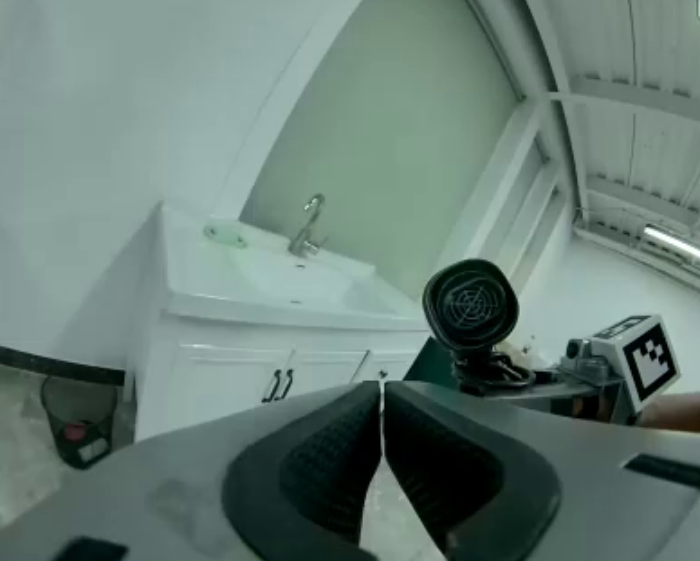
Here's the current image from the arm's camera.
The white sink counter at x=267, y=280 is how far from the camera?
approx. 953 millimetres

Where along the depth axis is the black hair dryer at x=471, y=305, counting from the camera?
approx. 187 millimetres

Okay, how far behind the spot at x=159, y=358 does the spot at x=374, y=311 sit?
approx. 627 millimetres

What's the distance to the spot at x=552, y=258 from the camera position?
approx. 3624 millimetres

Less than 400 millimetres between the lens and the spot at x=152, y=222? Reply YES or NO.
NO

Which one is closer up, the spot at x=262, y=278 or the spot at x=197, y=258?
the spot at x=197, y=258

